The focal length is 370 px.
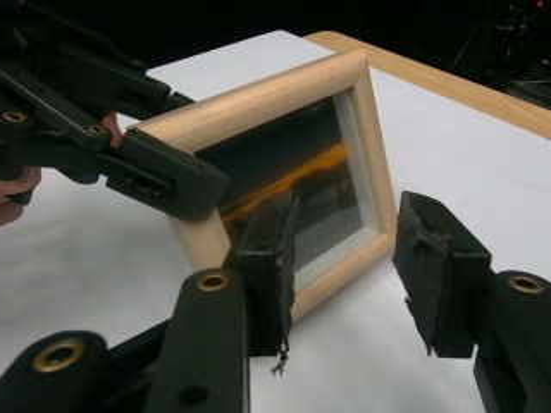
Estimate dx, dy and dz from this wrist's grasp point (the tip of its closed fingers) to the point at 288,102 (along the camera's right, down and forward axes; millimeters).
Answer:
(-13, -55, 56)

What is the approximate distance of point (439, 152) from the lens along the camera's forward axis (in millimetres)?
316

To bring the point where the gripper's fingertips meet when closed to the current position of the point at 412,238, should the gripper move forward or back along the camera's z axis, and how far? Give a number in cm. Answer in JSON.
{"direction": "back", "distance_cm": 2.8}

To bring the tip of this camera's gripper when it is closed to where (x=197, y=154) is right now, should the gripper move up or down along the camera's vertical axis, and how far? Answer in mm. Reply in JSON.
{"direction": "up", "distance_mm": 29}

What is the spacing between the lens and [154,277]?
24.3 cm

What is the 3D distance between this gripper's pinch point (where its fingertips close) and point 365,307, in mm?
120

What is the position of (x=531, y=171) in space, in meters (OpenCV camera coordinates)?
(0.210, -0.029, 0.288)

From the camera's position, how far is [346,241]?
212 mm

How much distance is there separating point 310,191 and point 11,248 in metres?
0.216

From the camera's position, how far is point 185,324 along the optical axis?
0.202 feet

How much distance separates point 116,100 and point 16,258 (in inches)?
6.01

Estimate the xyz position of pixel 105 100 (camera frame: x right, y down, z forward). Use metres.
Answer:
(-0.078, -0.049, 0.181)

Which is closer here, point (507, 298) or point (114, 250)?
point (507, 298)

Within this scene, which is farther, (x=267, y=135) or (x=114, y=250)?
(x=114, y=250)

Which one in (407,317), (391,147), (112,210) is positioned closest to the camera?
(407,317)

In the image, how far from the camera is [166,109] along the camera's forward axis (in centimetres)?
18.9

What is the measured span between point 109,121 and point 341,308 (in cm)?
15.8

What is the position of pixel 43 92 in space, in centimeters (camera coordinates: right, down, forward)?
(-7.8, -3.9, 13.3)

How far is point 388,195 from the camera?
0.212 metres

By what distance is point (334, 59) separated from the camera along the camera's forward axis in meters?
0.179

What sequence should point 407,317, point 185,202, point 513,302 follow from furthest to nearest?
point 407,317
point 185,202
point 513,302

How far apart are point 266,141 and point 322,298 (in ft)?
0.285

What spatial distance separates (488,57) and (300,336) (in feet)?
5.514

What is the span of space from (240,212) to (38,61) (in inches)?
4.07

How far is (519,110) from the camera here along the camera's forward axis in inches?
15.51

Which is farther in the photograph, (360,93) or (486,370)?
(360,93)

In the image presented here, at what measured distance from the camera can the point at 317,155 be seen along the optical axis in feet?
0.623
